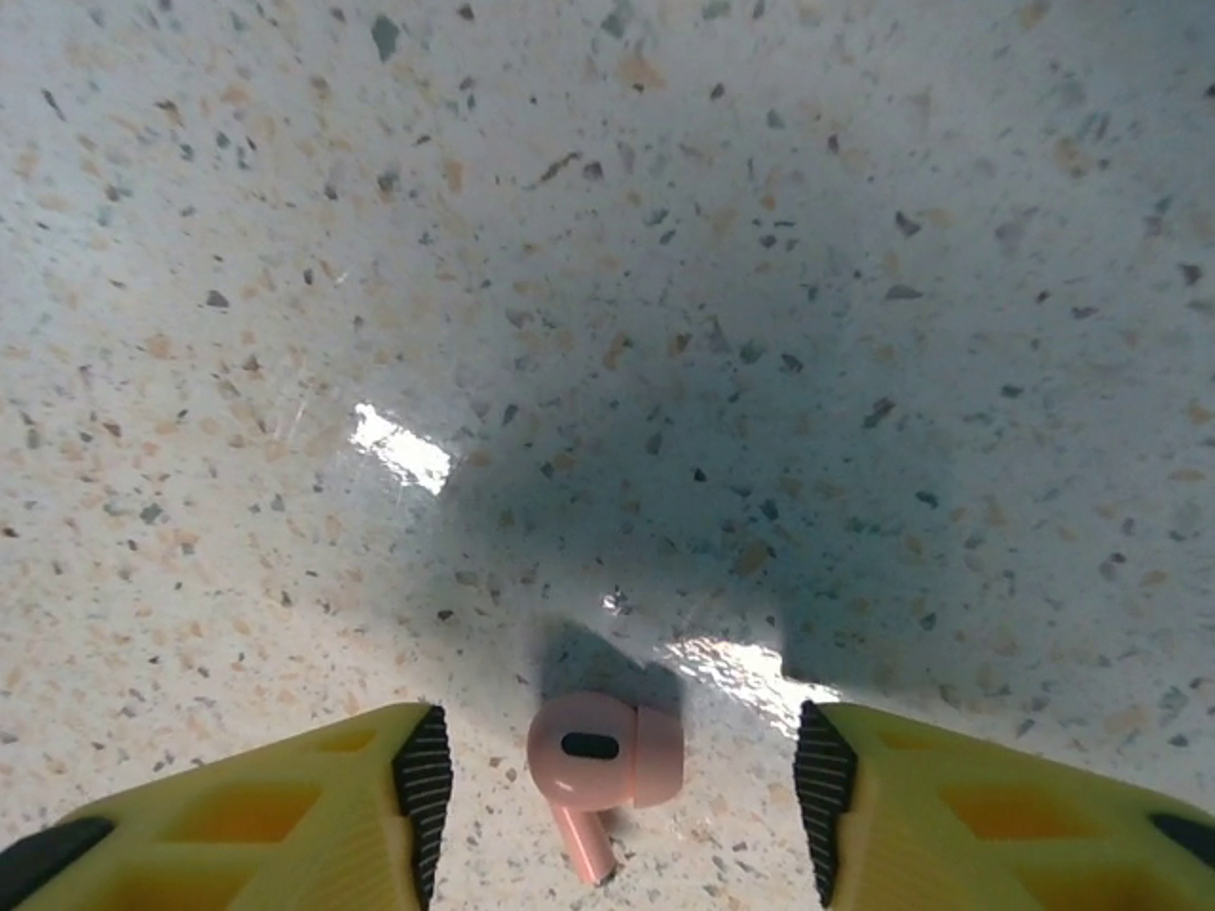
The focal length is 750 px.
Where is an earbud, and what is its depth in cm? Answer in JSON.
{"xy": [600, 754], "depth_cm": 9.8}
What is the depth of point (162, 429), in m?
0.105
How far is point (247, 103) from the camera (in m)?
0.090
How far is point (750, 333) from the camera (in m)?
0.089
